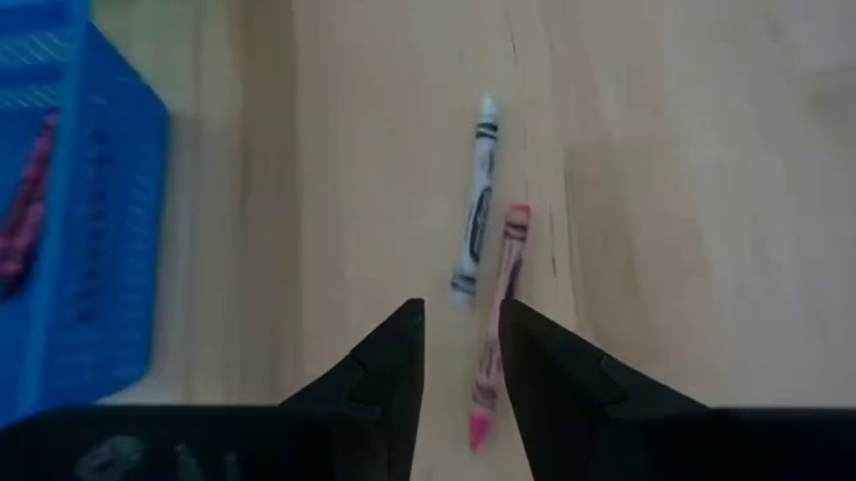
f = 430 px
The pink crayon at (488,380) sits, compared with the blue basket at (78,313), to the right in the photo.
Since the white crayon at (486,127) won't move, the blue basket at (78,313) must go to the right in the image to meet it.
